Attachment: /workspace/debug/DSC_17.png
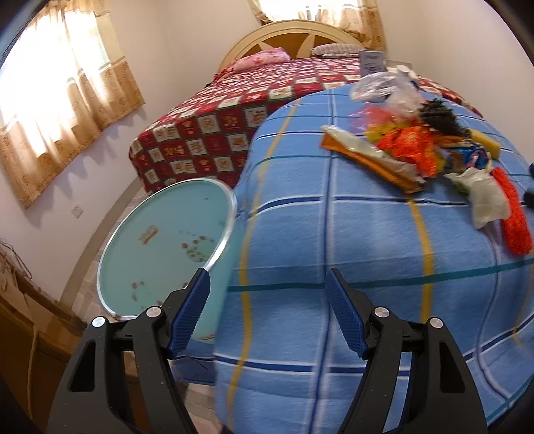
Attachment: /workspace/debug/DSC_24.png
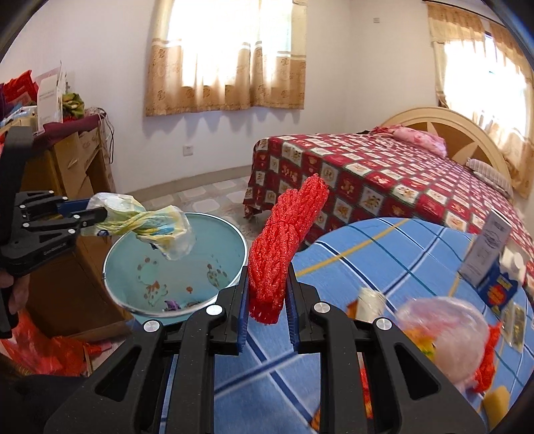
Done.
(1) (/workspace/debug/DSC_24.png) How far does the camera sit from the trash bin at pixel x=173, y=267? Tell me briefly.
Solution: Looks like 0.39 meters.
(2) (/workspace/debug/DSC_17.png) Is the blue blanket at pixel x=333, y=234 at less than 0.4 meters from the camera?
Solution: yes
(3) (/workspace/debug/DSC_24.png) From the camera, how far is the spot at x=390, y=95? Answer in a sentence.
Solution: It's about 1.88 meters away.
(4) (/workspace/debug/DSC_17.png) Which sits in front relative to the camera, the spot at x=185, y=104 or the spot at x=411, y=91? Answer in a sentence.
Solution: It looks like the spot at x=411, y=91 is nearer.
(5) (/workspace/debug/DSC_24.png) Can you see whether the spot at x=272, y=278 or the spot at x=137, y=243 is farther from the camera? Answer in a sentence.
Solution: The spot at x=137, y=243 is deeper.
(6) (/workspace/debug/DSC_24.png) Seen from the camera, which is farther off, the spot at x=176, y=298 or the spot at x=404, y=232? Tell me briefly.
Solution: The spot at x=176, y=298.
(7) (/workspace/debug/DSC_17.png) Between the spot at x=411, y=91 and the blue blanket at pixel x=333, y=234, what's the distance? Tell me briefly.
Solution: ~0.20 meters
